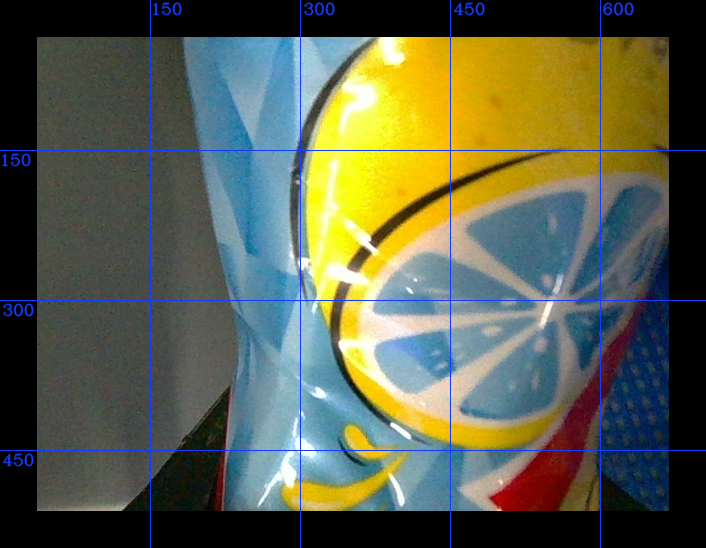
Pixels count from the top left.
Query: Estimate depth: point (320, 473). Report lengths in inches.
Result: 2.6in
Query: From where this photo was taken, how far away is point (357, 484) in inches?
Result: 2.6in
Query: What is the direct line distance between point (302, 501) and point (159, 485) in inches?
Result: 0.8in
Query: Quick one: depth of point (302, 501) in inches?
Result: 2.6in
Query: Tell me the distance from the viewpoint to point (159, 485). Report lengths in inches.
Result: 2.7in
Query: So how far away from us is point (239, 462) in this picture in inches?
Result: 2.8in
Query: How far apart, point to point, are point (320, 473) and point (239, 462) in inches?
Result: 0.5in
